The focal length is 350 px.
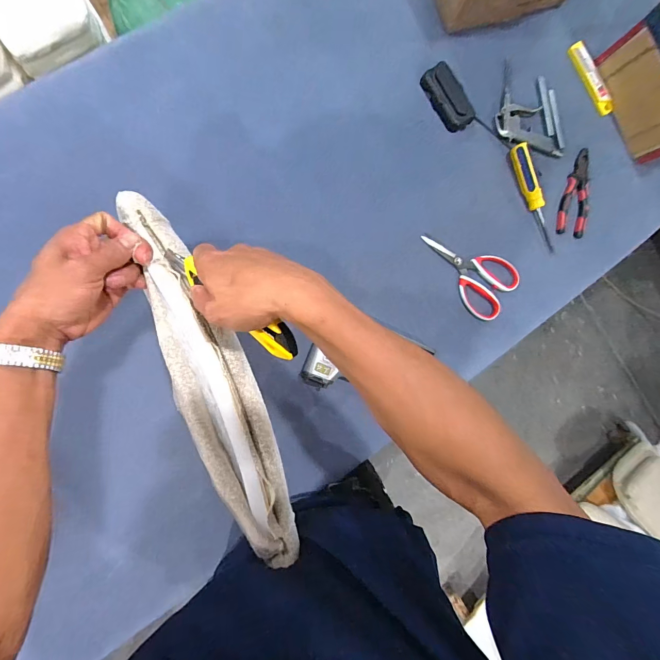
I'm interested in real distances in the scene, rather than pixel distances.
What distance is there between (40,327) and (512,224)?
0.690 m

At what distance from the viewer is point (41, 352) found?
0.989ft

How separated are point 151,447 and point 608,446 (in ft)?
5.501

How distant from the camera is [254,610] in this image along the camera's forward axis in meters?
0.288

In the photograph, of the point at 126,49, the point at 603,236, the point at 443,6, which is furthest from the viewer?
the point at 603,236

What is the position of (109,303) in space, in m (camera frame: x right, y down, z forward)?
(-0.219, -0.026, 0.347)

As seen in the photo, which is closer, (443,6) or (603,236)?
(443,6)

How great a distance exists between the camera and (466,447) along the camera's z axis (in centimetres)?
24.0

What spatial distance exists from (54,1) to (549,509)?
1.316 meters

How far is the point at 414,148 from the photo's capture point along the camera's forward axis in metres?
0.605

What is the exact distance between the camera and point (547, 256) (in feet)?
2.100

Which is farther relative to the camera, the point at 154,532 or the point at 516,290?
the point at 516,290

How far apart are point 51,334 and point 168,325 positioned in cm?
9.4

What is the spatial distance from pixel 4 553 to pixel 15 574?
0.69 inches

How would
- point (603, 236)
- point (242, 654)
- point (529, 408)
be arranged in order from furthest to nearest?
1. point (529, 408)
2. point (603, 236)
3. point (242, 654)

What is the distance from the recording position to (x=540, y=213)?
24.56 inches

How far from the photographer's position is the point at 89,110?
518 mm

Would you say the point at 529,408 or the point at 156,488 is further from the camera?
the point at 529,408

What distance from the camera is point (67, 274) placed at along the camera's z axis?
28.8cm

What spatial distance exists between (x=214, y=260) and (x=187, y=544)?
50.1 centimetres

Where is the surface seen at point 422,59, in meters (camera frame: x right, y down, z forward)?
(0.160, -0.469, 0.606)

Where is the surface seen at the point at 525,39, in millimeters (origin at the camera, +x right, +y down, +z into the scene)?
(345, -513, 618)

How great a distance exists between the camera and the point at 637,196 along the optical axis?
707 millimetres
